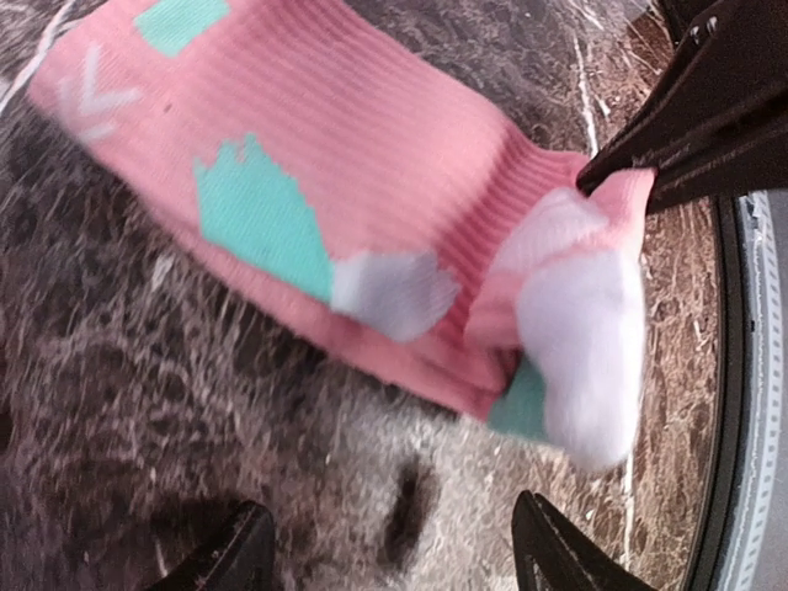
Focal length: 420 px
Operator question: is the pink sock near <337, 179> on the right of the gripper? Nope
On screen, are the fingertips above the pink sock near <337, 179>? Nope
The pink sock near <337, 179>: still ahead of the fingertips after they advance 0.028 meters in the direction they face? Yep
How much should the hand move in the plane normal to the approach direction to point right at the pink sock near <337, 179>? 0.014 meters left / 0.073 meters up
